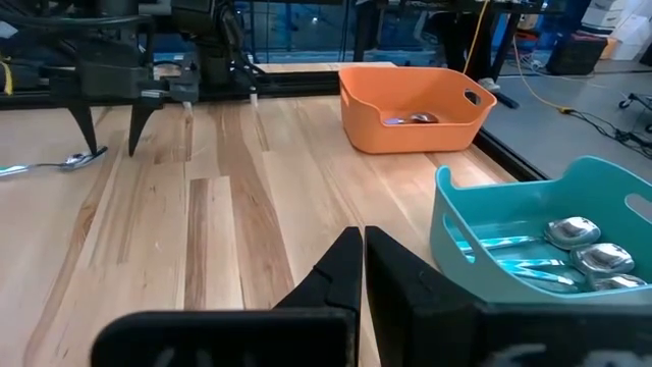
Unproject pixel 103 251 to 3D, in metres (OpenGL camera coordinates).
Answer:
(-0.204, -0.060, -0.293)

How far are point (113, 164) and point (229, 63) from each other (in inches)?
9.78

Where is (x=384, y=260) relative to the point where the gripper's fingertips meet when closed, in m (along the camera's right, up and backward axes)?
(0.002, 0.000, 0.031)

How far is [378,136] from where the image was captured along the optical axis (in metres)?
0.432

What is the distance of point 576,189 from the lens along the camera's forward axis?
0.346m

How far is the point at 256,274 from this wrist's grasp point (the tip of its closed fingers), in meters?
0.203

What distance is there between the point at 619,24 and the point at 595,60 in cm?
100.3

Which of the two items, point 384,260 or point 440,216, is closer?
point 384,260

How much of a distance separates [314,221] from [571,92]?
395.9 centimetres

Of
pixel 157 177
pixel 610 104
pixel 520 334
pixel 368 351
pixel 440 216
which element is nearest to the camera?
pixel 520 334

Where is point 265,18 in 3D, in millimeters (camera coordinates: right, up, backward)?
(-680, 1690, -3357)

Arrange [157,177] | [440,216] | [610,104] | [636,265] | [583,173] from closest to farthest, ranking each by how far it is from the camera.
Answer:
[440,216], [636,265], [583,173], [157,177], [610,104]

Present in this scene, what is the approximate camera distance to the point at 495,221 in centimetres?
35.4

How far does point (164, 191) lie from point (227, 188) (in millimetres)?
68

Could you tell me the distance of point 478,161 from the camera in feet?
1.526

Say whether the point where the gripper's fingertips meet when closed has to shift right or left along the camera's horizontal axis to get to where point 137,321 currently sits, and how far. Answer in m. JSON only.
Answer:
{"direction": "left", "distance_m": 0.031}

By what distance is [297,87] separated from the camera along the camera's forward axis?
59.7cm

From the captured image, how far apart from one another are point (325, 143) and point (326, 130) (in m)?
0.038

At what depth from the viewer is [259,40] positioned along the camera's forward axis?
135.81 inches

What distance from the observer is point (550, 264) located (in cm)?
31.8

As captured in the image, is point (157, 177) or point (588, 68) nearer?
point (157, 177)

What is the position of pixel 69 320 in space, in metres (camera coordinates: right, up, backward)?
(-0.194, -0.100, -0.241)

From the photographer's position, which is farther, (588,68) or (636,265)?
(588,68)

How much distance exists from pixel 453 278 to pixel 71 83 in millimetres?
416

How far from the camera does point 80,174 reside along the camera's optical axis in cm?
37.4

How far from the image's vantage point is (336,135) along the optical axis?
49.5 centimetres

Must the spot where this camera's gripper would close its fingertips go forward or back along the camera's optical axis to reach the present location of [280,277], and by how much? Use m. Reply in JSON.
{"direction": "forward", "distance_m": 0.177}
